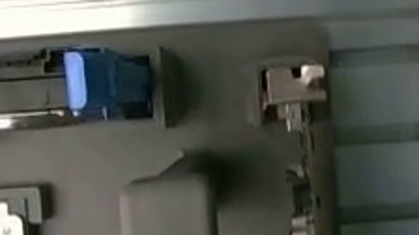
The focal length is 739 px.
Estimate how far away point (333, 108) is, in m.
0.37
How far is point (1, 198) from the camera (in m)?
0.35
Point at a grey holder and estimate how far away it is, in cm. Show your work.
Pixel: (167, 220)
Endpoints: (120, 226), (215, 221)
Apparent span = sqrt((215 - 120)**2 + (226 - 221)**2) = 95 px
Real span ~ 2.9 cm
Distance from the camera = focal length * real span / apparent span = 739 * 2.9 / 95 = 22.6 cm
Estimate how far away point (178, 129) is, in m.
0.37
